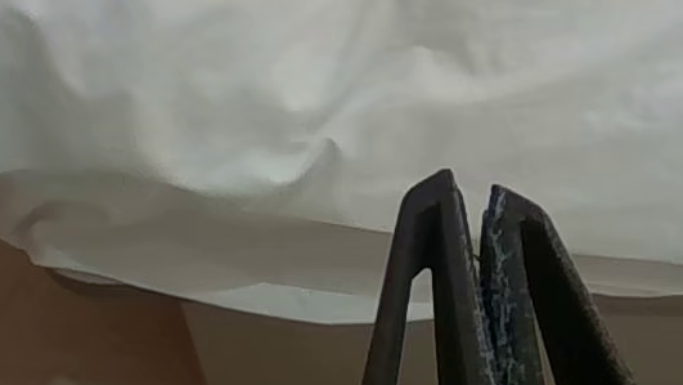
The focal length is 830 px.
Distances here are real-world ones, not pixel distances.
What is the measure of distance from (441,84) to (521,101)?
43 mm

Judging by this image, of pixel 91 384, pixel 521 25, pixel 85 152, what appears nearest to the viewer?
pixel 521 25

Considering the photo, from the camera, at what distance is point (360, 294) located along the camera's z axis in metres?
0.570

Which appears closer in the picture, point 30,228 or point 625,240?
point 625,240

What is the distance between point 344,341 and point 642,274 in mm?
302

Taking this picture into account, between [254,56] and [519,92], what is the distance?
0.454ft

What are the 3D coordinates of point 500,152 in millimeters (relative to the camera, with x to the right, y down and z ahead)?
(86, -20, 439)

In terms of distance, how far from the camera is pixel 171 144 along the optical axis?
0.455 m

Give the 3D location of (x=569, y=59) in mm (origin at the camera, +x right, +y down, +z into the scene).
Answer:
(117, -67, 420)

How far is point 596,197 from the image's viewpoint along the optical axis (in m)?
0.442

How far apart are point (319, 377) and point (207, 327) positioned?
11.9 cm

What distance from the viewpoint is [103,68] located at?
437mm

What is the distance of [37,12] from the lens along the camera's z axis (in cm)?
42.8

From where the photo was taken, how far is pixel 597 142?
0.427m

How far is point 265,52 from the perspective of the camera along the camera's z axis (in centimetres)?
44.1

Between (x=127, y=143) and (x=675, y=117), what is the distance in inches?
11.38

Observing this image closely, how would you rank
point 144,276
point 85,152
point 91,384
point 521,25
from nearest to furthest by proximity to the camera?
point 521,25, point 85,152, point 144,276, point 91,384

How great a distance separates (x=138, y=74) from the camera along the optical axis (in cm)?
43.9

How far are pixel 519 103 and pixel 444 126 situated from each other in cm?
4.1

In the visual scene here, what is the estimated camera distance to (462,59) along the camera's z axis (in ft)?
1.427

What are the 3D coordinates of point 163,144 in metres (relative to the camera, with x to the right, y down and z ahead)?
(-0.093, -0.024, 0.455)

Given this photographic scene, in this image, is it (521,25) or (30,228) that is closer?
(521,25)

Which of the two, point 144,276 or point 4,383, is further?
point 4,383
